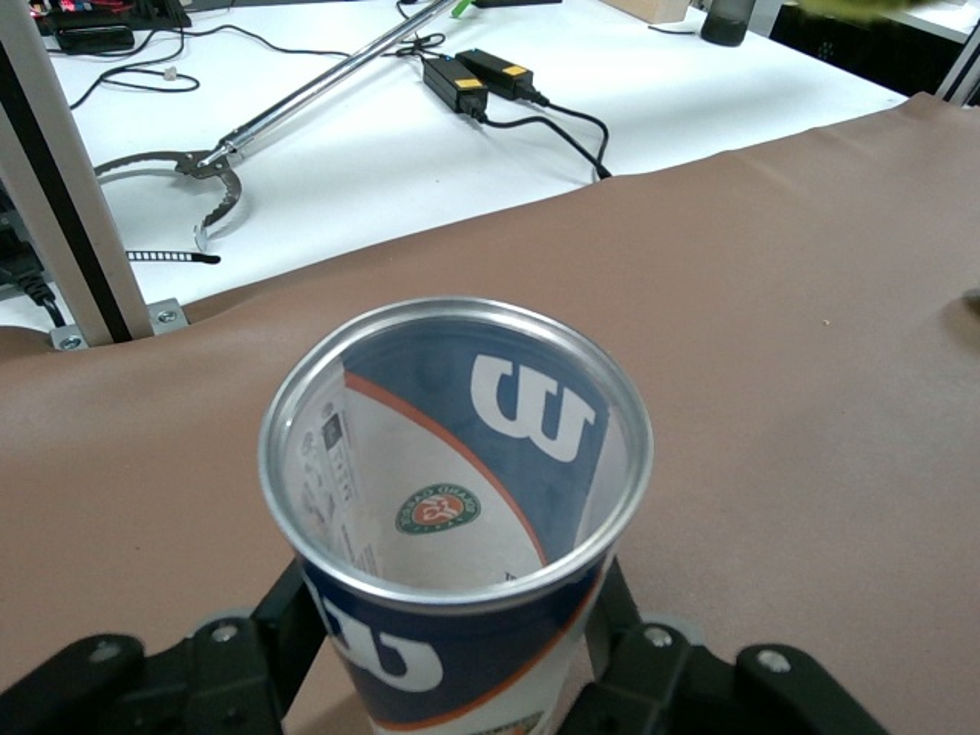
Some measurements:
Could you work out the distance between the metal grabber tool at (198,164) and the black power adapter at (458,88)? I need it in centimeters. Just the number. 32.3
